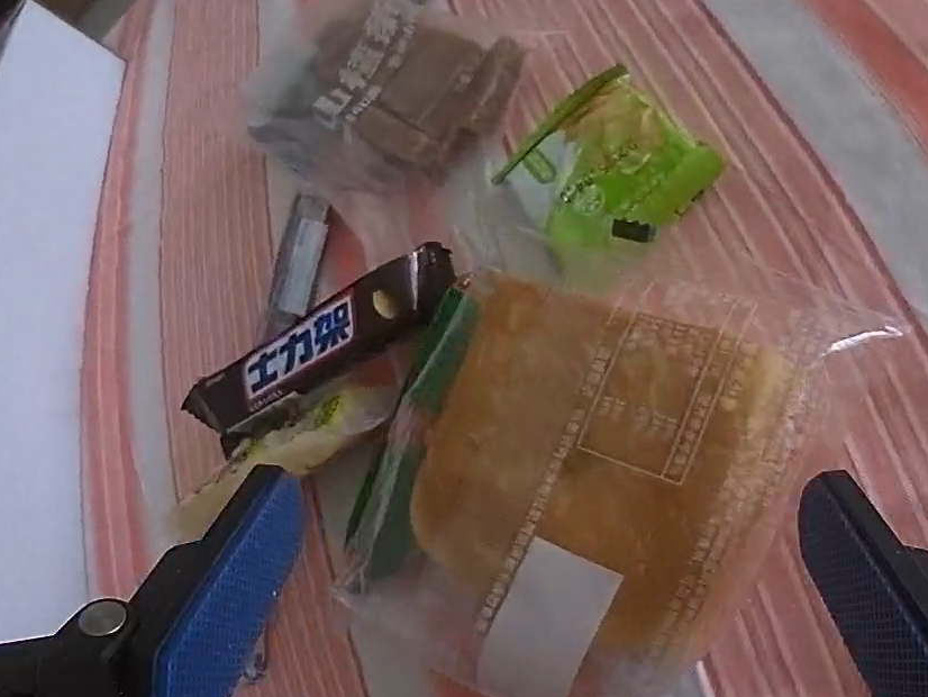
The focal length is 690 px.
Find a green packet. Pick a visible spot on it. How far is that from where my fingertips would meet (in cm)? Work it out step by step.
Where the fingertips would meet: at (548, 476), depth ≈ 12.9 cm
Green packet: at (606, 157), depth ≈ 19.9 cm
Forward = object depth - fingertip depth = 19.9 - 12.9 = 7.0 cm
Right of the fingertips ≈ 1.7 cm
Down from the fingertips ≈ -7.3 cm
Total distance = sqrt(forward^2 + right^2 + down^2) = sqrt(7.0^2 + 1.7^2 + (-7.3)^2) = 10.3 cm
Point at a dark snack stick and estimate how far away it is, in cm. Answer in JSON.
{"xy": [399, 295], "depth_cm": 20.0}
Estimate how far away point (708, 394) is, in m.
0.129
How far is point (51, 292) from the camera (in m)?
0.318
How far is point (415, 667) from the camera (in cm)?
18.2
